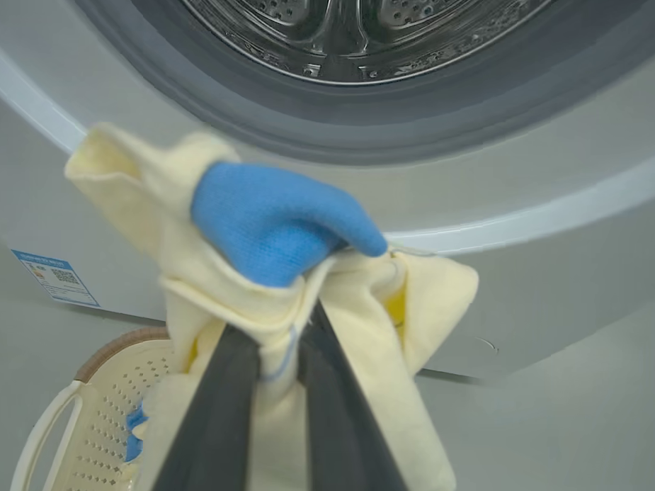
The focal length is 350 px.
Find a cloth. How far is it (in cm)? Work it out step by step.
Position in the image: (279, 226)
Edges: (266, 286), (305, 177)
Span in pixels = √((305 - 266)² + (286 - 177)²) = 116 px
Actual span ≈ 2.8 cm
Depth = focal length × actual span / span in pixels = 350 × 2.8 / 116 = 8.4 cm
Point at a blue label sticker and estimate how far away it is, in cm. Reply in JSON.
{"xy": [56, 277], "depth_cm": 38.5}
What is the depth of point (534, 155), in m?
0.202
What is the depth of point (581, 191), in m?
0.210
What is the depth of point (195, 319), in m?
0.091
